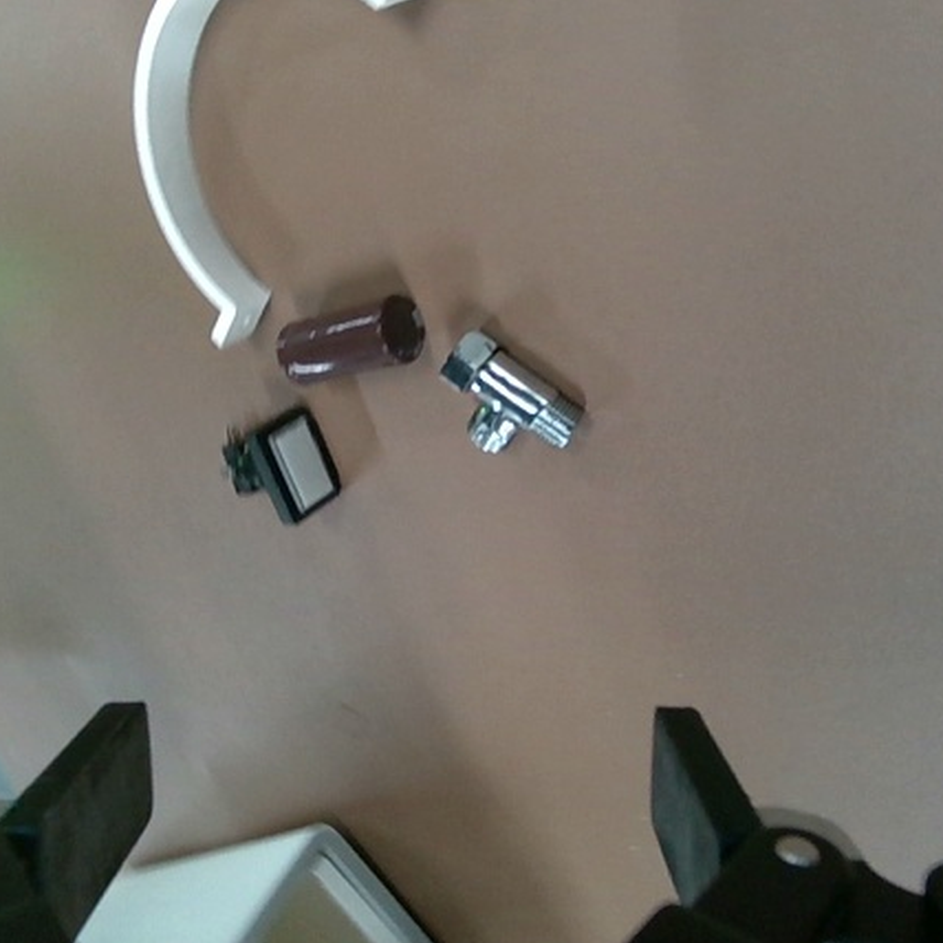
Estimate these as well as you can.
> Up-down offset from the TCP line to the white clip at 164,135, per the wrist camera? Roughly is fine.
0.17 m up
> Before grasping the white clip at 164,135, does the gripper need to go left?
yes
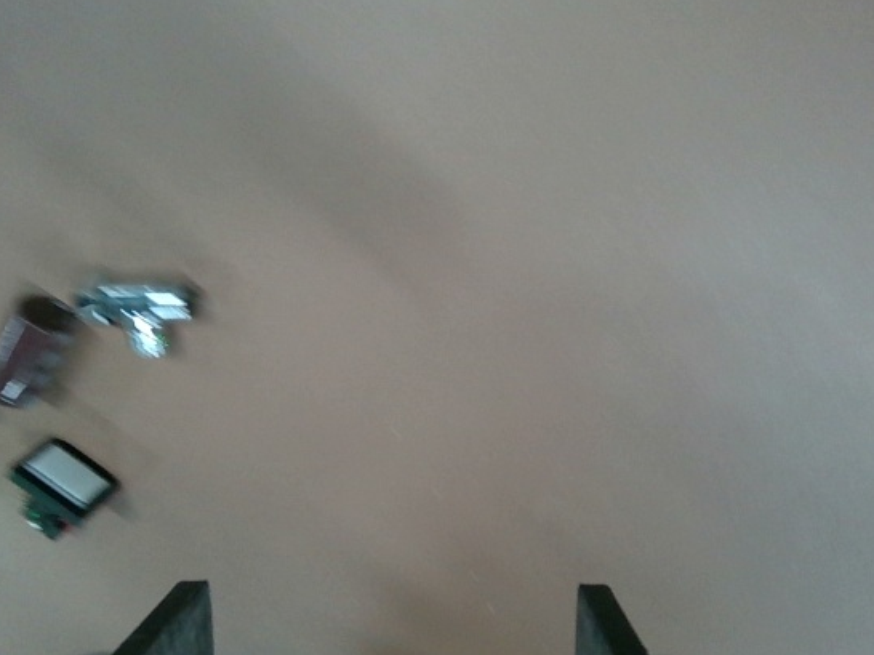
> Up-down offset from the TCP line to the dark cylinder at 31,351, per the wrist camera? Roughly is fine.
0.06 m up
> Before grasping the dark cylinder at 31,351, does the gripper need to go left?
yes
